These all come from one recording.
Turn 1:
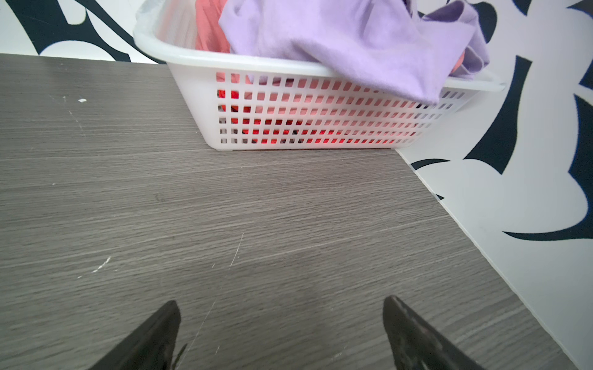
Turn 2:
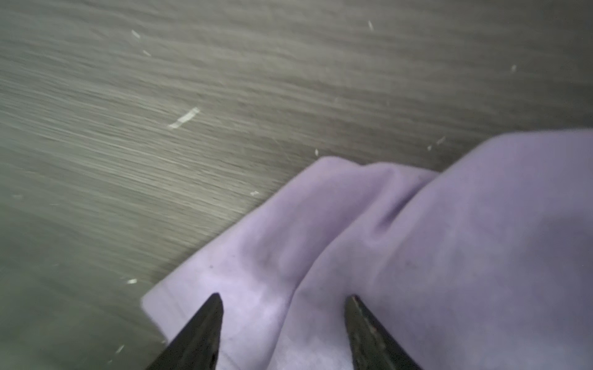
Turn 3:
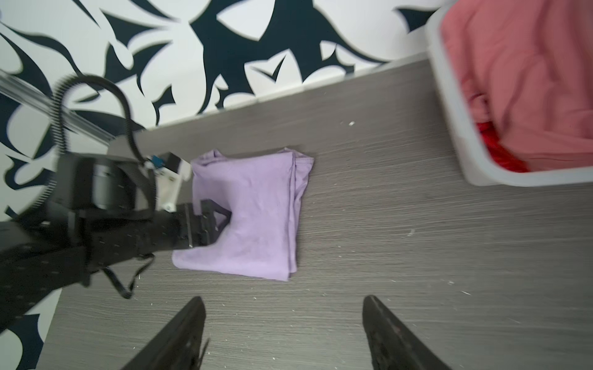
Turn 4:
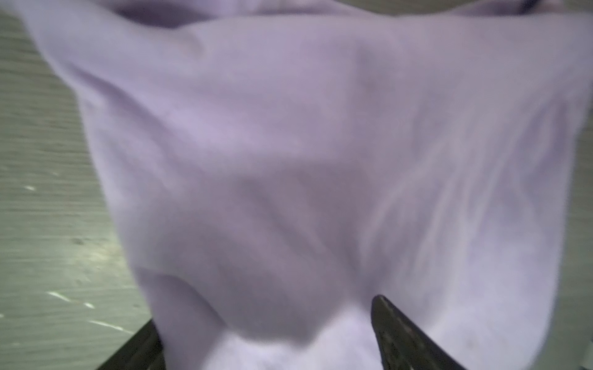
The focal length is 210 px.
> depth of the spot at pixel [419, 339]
66 mm.
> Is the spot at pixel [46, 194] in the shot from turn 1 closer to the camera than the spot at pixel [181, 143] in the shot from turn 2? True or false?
False.
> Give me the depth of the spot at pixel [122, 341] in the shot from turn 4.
111 mm.
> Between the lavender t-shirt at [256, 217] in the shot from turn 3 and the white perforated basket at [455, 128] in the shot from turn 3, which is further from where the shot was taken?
The lavender t-shirt.
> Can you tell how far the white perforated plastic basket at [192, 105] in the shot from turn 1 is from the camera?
181 mm.
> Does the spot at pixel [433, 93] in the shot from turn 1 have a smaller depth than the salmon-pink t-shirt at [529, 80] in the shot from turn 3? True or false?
True.
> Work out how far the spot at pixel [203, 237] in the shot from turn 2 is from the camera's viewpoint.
133 mm.
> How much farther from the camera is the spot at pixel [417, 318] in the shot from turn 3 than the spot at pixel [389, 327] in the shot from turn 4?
194 mm.
